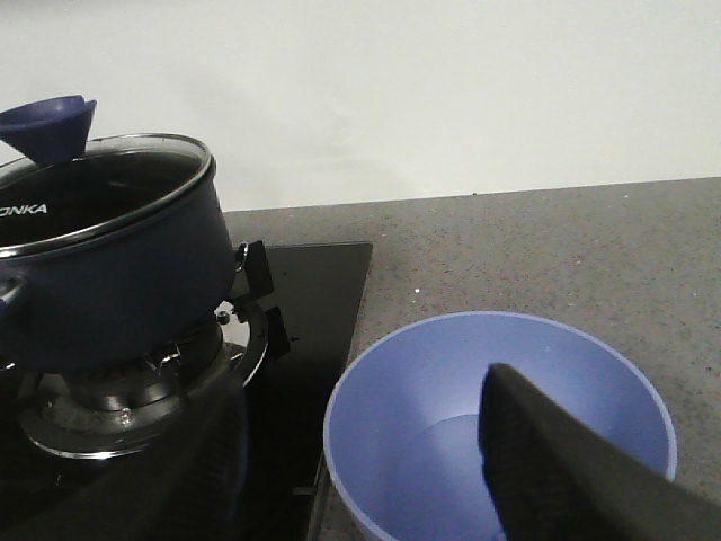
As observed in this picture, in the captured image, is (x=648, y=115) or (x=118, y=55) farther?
(x=118, y=55)

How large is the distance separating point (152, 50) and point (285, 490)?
46.8 centimetres

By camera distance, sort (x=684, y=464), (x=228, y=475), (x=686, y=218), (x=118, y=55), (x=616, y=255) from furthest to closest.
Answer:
(x=118, y=55)
(x=686, y=218)
(x=616, y=255)
(x=684, y=464)
(x=228, y=475)

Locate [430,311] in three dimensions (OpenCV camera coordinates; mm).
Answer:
(53, 42, 440)

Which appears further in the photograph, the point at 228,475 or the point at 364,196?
the point at 364,196

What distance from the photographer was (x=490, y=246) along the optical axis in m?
0.511

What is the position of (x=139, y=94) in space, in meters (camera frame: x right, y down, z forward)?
(-0.244, -0.178, 0.600)

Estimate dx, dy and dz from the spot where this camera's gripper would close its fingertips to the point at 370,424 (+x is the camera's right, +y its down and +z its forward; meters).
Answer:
(0.002, 0.057, 0.179)

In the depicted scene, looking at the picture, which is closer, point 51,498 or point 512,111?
point 51,498

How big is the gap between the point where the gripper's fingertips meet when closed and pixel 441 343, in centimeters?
21.0

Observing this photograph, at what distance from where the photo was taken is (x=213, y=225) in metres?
0.349

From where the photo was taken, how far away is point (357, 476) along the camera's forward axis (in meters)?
0.270

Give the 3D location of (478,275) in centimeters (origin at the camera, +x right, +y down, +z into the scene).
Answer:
(9.8, 1.4, 47.4)

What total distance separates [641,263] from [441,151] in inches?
9.10

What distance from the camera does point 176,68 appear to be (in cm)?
58.0

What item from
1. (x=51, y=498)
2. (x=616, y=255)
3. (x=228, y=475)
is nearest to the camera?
(x=228, y=475)

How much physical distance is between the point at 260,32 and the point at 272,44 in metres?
0.015

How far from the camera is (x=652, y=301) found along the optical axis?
1.353ft

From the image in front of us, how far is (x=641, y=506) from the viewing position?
66mm

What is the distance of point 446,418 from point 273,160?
1.279ft

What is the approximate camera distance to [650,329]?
386mm

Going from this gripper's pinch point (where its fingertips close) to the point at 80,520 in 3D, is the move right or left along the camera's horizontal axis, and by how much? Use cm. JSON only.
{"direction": "left", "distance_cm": 3.4}

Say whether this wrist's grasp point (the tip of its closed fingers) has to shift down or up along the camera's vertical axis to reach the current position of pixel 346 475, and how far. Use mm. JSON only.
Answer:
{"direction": "down", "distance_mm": 66}

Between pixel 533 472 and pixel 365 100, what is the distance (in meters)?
0.524

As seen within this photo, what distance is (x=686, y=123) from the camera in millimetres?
546

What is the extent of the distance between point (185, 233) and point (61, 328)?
0.272 feet

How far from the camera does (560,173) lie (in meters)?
0.587
